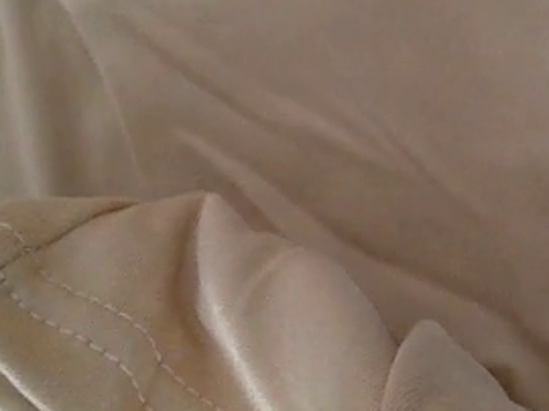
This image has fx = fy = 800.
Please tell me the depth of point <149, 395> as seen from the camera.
127 millimetres
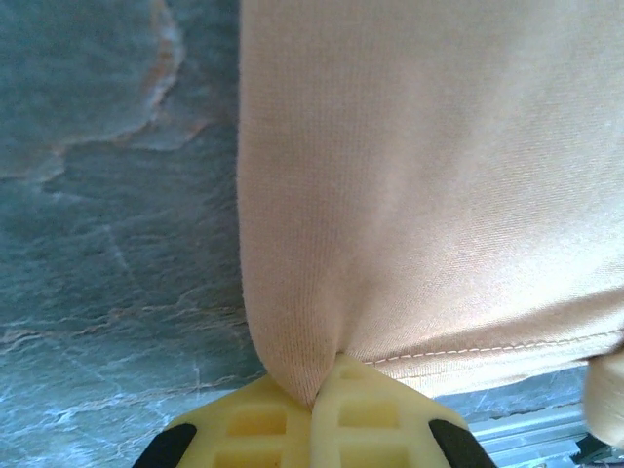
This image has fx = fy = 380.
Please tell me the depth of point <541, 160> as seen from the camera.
65 millimetres
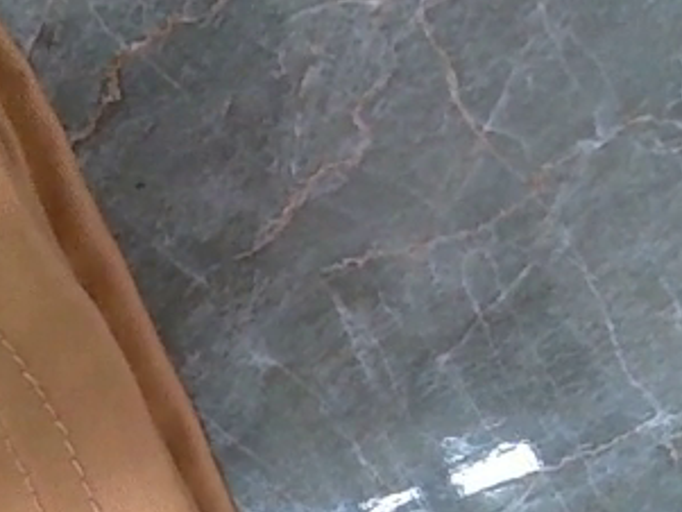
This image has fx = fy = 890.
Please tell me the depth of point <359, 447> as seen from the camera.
121 millimetres
